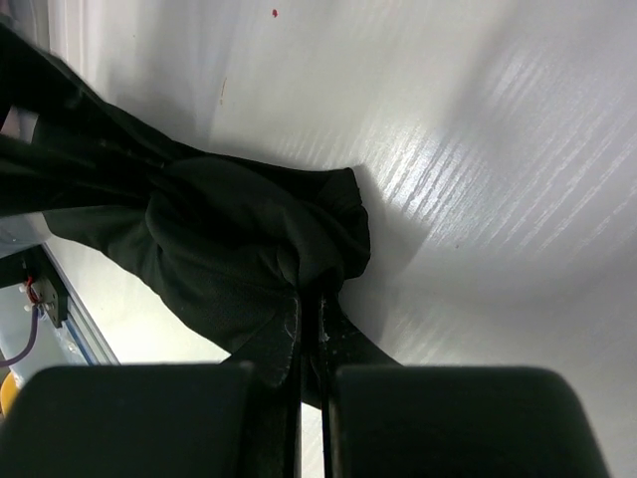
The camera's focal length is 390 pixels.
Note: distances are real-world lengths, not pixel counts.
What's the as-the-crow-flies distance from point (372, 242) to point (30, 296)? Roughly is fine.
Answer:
51 centimetres
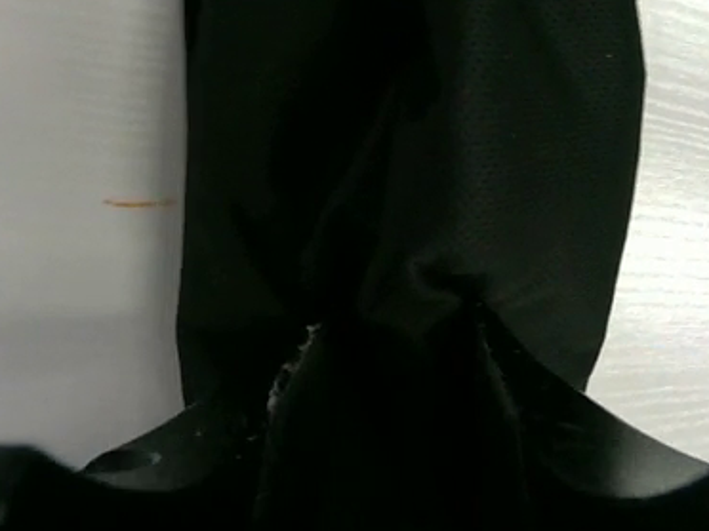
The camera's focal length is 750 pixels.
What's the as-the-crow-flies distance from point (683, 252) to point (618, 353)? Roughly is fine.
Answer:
3 centimetres
